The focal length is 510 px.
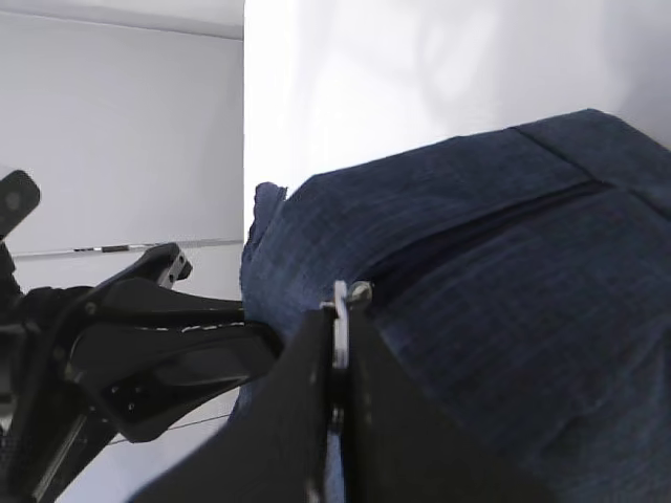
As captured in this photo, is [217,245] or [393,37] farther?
[217,245]

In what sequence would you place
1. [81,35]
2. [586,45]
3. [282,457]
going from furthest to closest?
[81,35] → [586,45] → [282,457]

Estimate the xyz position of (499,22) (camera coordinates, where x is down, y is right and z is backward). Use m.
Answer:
(-0.143, 0.110, -0.353)

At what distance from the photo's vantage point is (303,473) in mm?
61

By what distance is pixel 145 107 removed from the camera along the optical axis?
3.412ft

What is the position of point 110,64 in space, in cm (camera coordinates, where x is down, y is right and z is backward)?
(-32.8, -44.5, -101.4)

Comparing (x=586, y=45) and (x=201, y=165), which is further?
(x=201, y=165)

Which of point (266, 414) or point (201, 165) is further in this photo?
point (201, 165)

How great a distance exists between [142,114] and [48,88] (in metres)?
0.17

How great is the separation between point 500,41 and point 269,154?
1.382 feet

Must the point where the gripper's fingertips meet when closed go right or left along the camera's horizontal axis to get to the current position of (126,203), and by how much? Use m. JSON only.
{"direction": "left", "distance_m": 0.428}

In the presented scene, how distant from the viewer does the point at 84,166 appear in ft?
3.33

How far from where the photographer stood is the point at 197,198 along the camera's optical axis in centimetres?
109.2

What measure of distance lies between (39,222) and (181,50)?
439 mm

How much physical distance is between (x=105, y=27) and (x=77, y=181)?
30.4 centimetres

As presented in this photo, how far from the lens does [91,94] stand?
100.8 centimetres

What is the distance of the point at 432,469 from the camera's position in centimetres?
6.1

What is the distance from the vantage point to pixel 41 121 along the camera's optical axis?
3.232ft

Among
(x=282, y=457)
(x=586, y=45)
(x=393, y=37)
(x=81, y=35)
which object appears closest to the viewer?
(x=282, y=457)

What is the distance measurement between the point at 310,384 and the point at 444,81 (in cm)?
35.9

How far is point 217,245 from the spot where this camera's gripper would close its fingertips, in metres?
0.99

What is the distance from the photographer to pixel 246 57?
0.79m

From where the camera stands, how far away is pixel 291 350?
9.4 cm

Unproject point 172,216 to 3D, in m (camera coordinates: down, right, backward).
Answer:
(-0.033, -0.346, -1.079)

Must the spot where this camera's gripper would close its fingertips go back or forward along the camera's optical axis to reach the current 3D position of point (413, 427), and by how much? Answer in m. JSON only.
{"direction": "back", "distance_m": 0.049}

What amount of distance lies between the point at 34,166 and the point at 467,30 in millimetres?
907

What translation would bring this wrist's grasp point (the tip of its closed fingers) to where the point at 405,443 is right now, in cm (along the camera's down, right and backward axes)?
(0.2, 1.0, 5.4)
